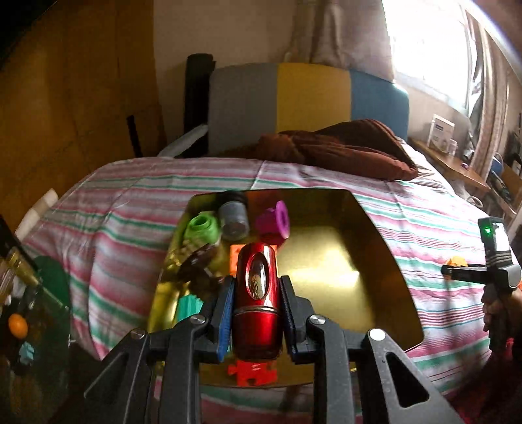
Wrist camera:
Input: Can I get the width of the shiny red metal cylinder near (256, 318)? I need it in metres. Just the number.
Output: 0.023
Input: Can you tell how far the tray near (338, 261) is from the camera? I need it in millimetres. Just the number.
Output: 278
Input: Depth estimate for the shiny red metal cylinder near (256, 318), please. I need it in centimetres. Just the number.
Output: 8.6
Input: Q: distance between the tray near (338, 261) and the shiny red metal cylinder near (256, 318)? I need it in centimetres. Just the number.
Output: 22.7
